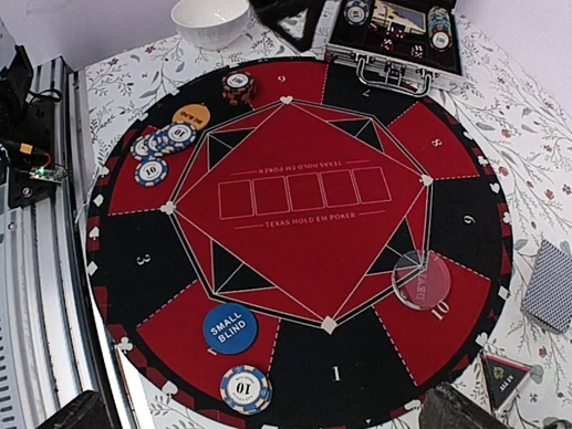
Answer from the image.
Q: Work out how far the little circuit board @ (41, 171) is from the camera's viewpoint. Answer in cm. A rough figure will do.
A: ~39 cm.
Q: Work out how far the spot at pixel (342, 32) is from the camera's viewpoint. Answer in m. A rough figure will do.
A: ~0.52 m.
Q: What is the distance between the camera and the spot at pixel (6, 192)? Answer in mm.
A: ~399 mm.
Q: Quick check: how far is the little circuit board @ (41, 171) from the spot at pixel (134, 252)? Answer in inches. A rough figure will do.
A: ~7 in.
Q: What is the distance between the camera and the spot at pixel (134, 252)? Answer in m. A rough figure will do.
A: ~0.36 m.
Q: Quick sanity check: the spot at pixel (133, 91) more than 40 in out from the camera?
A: No.
